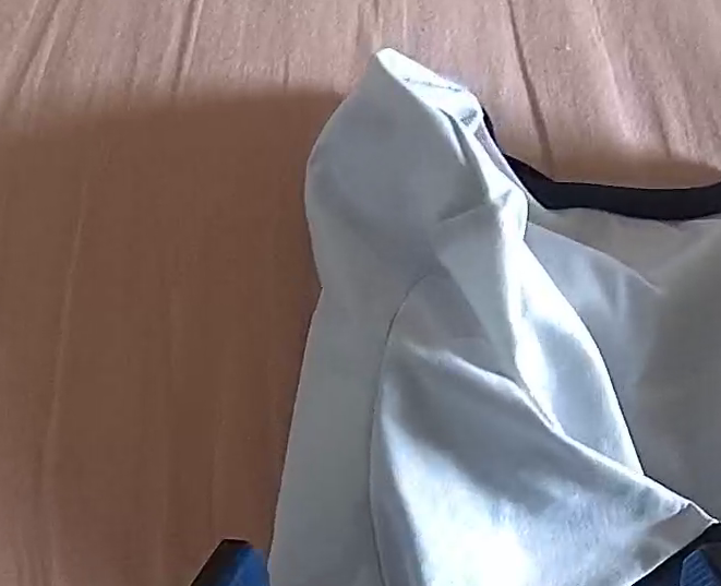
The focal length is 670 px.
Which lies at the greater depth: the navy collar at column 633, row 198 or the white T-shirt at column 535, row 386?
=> the navy collar
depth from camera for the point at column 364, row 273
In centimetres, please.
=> 17.0 centimeters
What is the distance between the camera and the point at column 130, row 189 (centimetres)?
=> 19.9 centimeters
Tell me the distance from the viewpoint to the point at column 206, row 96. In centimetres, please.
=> 21.3 centimeters
